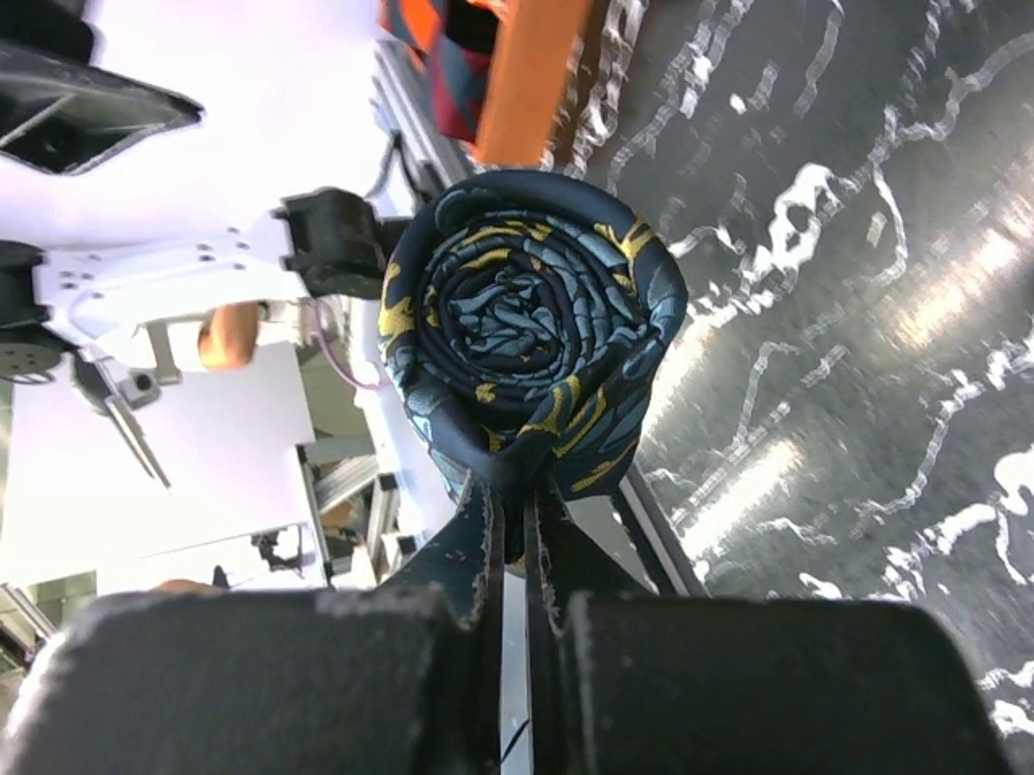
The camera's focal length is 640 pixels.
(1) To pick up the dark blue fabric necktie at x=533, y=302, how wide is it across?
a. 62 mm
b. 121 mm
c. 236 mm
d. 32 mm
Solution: a
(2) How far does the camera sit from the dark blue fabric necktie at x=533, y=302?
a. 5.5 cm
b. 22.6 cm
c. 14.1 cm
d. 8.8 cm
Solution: c
